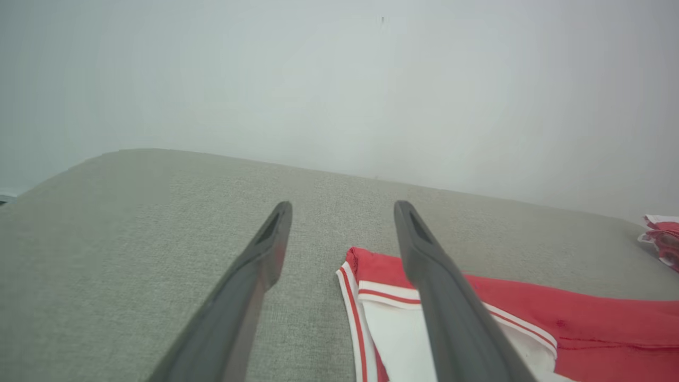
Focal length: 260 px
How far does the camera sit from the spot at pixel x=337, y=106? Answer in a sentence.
In camera coordinates, the spot at pixel x=337, y=106 has a depth of 53.8 centimeters.
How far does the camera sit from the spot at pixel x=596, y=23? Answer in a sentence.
In camera coordinates, the spot at pixel x=596, y=23 has a depth of 46.0 centimeters.
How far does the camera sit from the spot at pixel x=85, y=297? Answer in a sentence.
In camera coordinates, the spot at pixel x=85, y=297 has a depth of 17.9 centimeters.
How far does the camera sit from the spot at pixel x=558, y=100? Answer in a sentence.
In camera coordinates, the spot at pixel x=558, y=100 has a depth of 53.5 centimeters.
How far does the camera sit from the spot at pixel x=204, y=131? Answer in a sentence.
In camera coordinates, the spot at pixel x=204, y=131 has a depth of 55.7 centimeters.
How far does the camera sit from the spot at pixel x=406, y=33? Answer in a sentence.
In camera coordinates, the spot at pixel x=406, y=33 has a depth of 47.2 centimeters.
